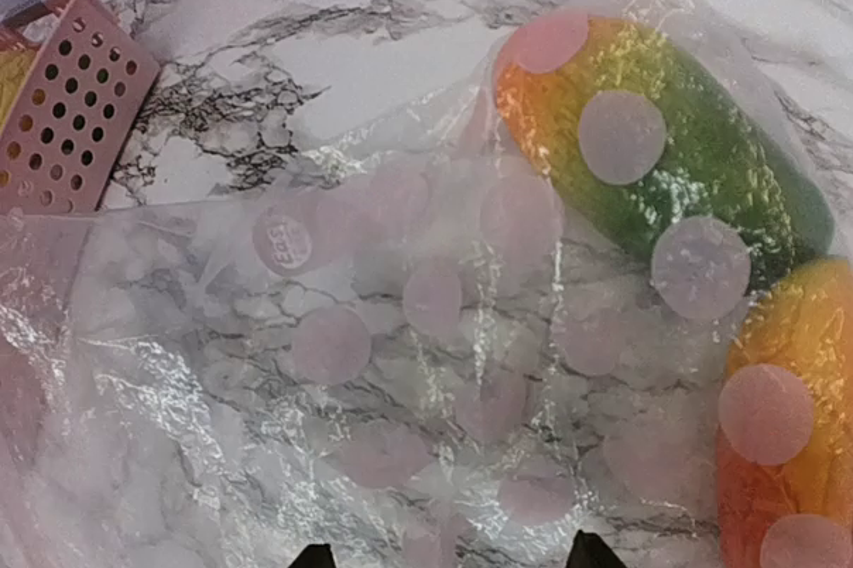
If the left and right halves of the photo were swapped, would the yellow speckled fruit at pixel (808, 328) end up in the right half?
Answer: no
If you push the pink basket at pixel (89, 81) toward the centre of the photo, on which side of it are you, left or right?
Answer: left
